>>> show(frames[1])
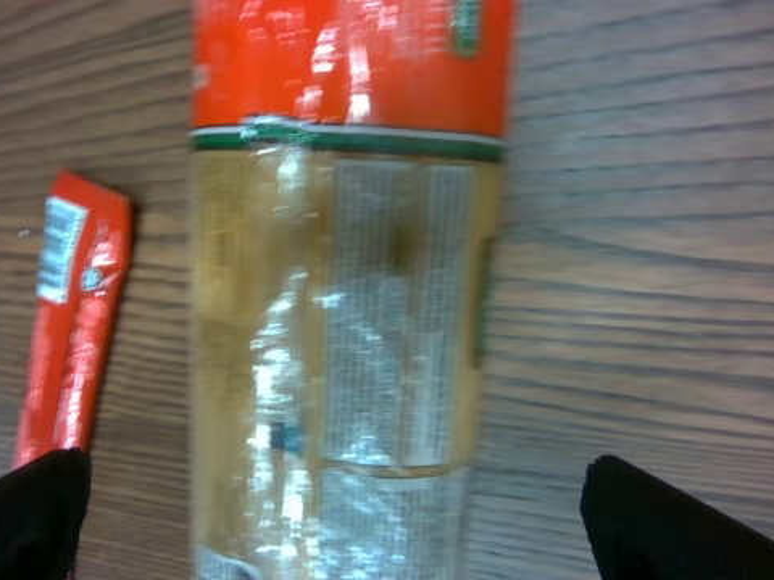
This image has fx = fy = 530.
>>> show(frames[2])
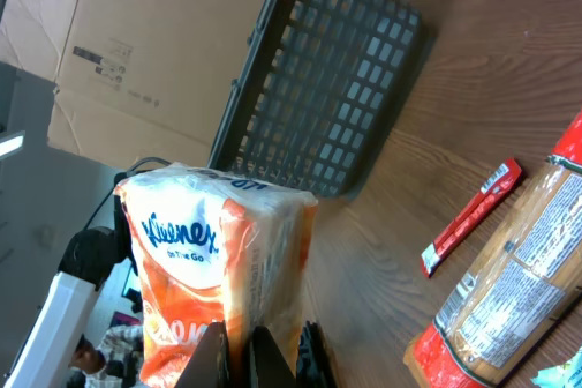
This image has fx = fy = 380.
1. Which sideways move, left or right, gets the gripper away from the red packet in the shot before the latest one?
Right
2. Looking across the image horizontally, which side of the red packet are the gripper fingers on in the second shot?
Left
